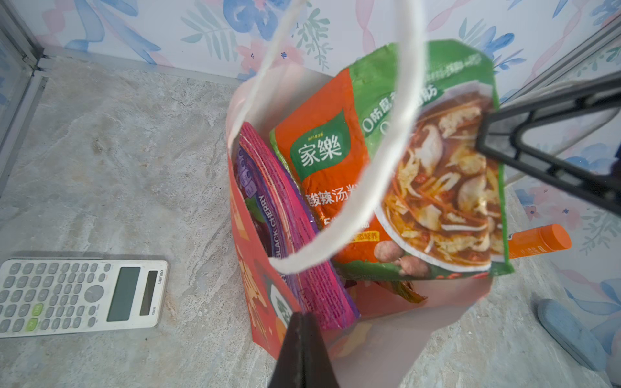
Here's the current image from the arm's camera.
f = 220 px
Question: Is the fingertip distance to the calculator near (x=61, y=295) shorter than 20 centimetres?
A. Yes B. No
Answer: B

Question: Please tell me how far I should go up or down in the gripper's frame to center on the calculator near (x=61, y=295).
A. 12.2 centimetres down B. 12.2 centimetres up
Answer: A

